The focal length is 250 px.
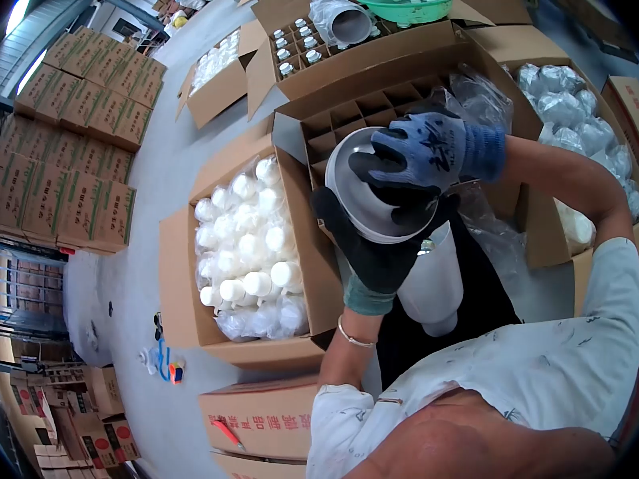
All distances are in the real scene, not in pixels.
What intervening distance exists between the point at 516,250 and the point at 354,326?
668mm

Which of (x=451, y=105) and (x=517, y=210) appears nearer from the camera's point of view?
(x=451, y=105)

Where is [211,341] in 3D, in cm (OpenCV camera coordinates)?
(-45.2, 43.1, 89.7)

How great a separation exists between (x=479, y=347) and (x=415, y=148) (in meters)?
0.317

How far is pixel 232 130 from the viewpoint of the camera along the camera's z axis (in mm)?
1438

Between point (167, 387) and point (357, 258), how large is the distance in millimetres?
2068

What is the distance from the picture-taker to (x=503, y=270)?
1.968ft

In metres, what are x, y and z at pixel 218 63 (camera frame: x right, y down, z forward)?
(-0.724, -1.293, 1.342)

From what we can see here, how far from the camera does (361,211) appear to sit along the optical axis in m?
0.236

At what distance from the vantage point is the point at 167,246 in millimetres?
1029

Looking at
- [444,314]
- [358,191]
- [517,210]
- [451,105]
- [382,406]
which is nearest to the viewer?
[358,191]

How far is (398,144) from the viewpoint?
0.643 feet

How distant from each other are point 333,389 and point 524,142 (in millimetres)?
395

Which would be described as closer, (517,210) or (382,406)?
(382,406)

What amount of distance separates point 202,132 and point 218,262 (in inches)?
51.35

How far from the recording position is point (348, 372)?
1.047 ft

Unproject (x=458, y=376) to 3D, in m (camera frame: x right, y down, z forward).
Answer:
(0.191, 0.186, 0.255)

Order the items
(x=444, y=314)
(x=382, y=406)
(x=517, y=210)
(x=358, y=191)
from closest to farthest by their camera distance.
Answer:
(x=358, y=191), (x=382, y=406), (x=444, y=314), (x=517, y=210)

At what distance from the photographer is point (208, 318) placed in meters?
0.935

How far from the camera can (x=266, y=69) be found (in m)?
0.784

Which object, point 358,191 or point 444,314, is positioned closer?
point 358,191

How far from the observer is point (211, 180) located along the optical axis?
98.0 cm

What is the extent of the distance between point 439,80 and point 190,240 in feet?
4.088
